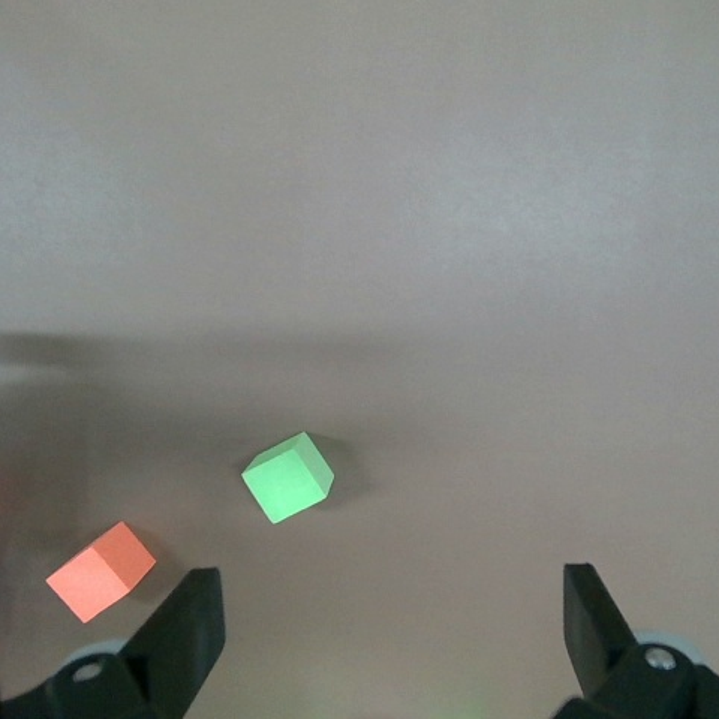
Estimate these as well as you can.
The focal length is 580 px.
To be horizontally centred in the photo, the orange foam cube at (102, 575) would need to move right.
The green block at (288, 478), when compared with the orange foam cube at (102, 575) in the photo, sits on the right.
